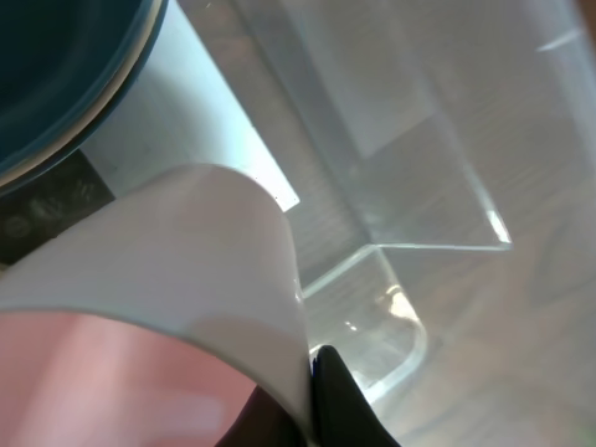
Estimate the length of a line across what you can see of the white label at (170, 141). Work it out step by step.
Physical span ≈ 7.1 cm
Edges: (105, 182), (236, 101)
Apparent span = √((236 - 105)² + (182 - 101)²) = 154 px
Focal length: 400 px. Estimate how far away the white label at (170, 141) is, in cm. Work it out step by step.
Depth = focal length × physical span / apparent span = 400 × 7.1 / 154 = 18.4 cm
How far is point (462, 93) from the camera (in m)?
0.235
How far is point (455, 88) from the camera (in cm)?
23.3
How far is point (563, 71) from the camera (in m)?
0.256
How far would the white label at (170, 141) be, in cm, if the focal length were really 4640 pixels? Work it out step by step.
Depth = focal length × physical span / apparent span = 4640 × 7.1 / 154 = 213.9 cm
